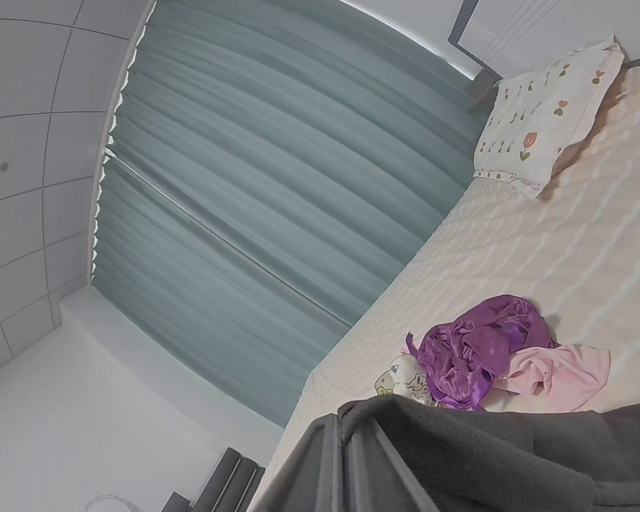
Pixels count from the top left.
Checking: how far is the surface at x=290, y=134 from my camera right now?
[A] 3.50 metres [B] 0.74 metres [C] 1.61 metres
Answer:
C
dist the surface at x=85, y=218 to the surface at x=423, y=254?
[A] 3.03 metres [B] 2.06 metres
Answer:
A
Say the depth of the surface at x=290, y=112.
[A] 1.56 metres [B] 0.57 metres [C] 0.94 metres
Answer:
A
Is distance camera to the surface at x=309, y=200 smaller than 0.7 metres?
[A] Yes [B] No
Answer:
B
